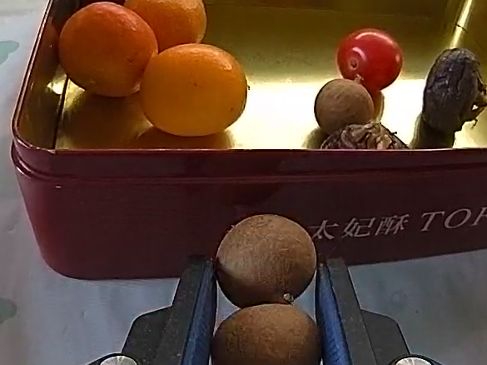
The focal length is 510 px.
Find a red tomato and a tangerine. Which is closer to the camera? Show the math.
Red tomato: pixel (369, 57), depth ≈ 22.6 cm
Tangerine: pixel (193, 87), depth ≈ 18.5 cm
Depths: 18.5 < 22.6
Closer: tangerine
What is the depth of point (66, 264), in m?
0.142
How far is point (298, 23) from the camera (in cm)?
28.3
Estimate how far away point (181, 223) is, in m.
0.136
